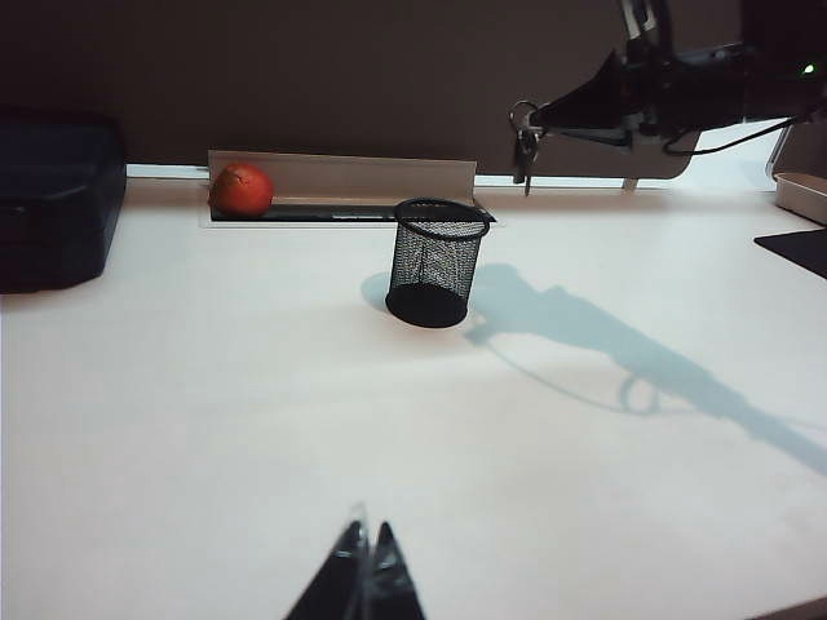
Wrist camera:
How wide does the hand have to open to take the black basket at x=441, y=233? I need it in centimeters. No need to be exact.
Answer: About 8cm
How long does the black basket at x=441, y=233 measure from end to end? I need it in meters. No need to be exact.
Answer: About 0.12m
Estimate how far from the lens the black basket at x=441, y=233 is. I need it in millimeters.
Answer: About 533mm
